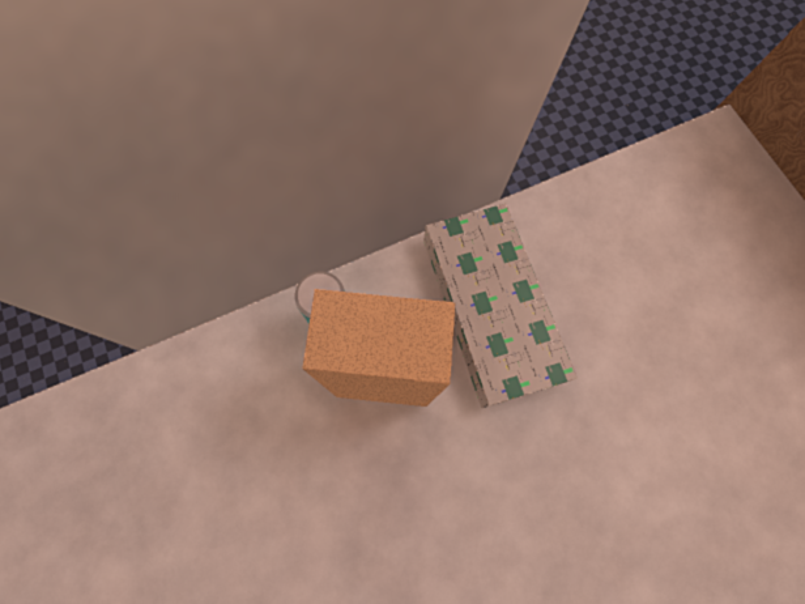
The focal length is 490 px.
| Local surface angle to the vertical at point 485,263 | 90° |
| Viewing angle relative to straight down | 16° |
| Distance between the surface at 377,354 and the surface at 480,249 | 290 mm |
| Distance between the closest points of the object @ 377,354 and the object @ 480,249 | 40 mm |
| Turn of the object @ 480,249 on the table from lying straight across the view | 73° |
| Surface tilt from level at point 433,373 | 0° |
